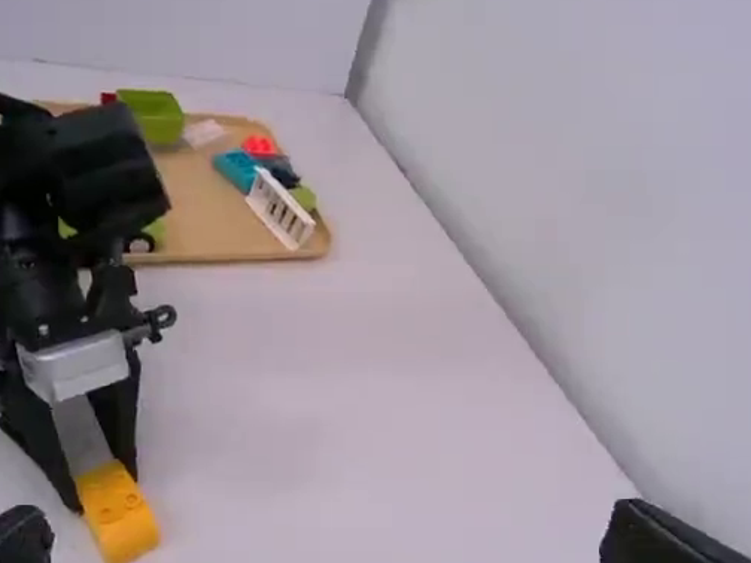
> How far off is the small yellow block located at (118,514) from whoever took this picture? A rough figure will do. Tell me briefly.
Depth: 34 centimetres.
> Looking at this picture, how long is the small yellow block located at (118,514)? A rough figure will do. Tell me briefly.
Roughly 6 centimetres.
